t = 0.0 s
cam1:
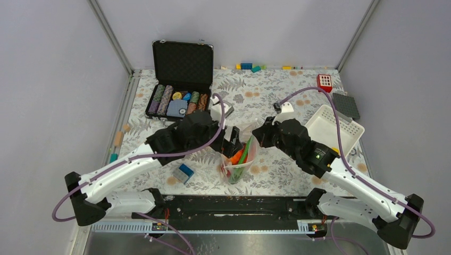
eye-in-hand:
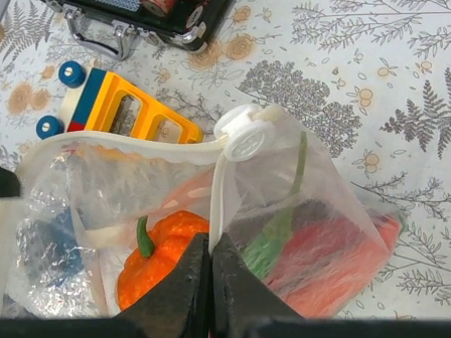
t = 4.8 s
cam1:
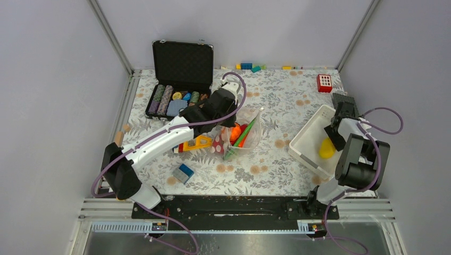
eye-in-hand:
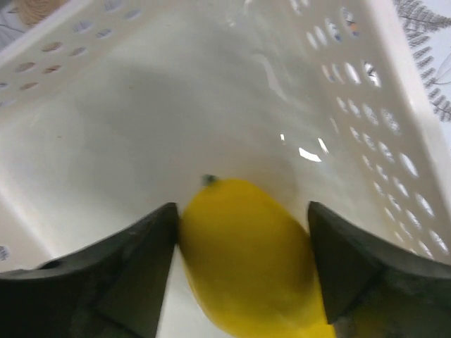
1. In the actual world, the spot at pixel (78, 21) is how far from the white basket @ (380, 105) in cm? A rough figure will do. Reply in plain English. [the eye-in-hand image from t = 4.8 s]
Around 11 centimeters, point to point.
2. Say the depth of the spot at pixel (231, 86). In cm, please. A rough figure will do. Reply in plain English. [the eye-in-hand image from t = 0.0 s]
The depth is 44 centimeters.
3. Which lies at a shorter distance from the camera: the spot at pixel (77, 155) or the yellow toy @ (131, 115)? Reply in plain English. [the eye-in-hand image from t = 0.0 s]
The spot at pixel (77, 155) is in front.
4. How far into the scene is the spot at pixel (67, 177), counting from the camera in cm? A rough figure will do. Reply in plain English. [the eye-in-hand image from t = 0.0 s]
Looks like 20 centimeters.
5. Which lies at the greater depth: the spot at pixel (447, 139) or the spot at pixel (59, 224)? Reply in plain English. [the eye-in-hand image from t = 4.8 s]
The spot at pixel (59, 224) is farther.
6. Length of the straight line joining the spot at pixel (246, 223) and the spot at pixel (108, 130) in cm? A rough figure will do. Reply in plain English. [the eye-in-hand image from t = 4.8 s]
~9 centimeters
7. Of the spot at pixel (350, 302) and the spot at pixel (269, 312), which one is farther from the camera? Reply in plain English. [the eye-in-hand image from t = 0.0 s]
The spot at pixel (350, 302) is the more distant one.
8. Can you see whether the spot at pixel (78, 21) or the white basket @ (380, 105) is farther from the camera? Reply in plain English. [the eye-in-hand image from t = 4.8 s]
The spot at pixel (78, 21) is the more distant one.
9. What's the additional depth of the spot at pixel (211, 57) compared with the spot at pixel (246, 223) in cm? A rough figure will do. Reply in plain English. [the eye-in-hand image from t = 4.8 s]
Approximately 2 centimeters.
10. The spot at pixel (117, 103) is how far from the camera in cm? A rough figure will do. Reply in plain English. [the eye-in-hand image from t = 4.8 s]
Looks like 16 centimeters.
